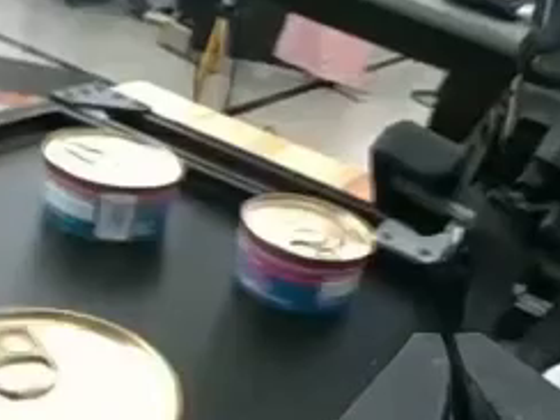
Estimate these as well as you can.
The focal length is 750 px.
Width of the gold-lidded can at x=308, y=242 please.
around 3.1 inches
